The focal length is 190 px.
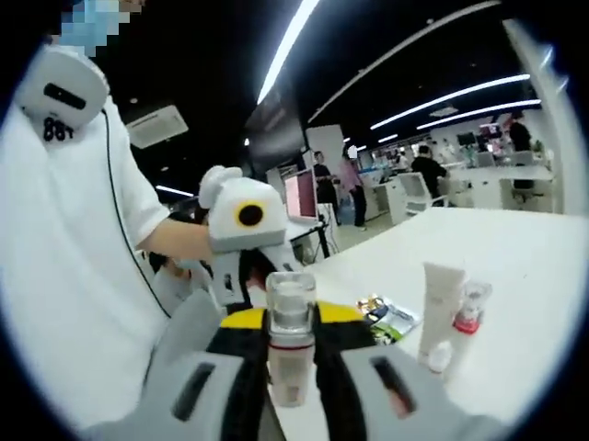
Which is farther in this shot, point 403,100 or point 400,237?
point 403,100

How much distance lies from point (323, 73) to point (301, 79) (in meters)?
0.383

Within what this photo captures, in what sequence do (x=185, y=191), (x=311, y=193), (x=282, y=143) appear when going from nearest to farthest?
(x=282, y=143), (x=311, y=193), (x=185, y=191)

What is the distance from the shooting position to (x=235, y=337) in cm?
7.3

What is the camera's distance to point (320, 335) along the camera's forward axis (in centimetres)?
7.5

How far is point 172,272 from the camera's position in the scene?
66.8 centimetres

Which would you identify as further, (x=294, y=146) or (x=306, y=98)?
(x=306, y=98)

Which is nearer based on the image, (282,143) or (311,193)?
(282,143)

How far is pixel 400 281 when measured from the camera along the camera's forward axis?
44.7 centimetres

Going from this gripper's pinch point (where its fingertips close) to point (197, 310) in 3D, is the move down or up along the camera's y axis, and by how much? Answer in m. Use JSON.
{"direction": "down", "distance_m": 0.124}

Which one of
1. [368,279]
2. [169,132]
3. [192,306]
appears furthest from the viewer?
[169,132]

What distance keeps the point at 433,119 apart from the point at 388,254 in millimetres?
5001

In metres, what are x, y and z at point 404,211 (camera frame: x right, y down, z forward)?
(1.708, -0.120, 2.603)

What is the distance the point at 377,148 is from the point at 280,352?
5290 mm

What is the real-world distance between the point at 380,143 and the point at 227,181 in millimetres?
5238

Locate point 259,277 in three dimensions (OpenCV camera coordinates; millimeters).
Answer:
(-34, 61, 194)

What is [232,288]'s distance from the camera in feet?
0.495

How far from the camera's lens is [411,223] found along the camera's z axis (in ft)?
2.794

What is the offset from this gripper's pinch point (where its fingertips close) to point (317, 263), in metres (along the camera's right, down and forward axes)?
(0.086, 0.121, 0.632)

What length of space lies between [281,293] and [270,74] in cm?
257.4

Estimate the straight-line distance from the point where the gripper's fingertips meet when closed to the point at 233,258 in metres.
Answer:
0.085

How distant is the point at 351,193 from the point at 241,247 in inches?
133.96

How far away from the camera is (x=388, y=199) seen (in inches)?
114.44

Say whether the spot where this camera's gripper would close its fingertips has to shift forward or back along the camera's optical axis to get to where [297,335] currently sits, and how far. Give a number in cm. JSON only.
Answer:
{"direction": "back", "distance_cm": 3.7}

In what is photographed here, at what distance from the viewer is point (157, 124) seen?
2008 millimetres

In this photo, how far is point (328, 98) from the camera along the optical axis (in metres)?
3.327

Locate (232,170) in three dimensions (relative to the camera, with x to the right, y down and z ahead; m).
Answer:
(-0.063, -0.051, 0.190)
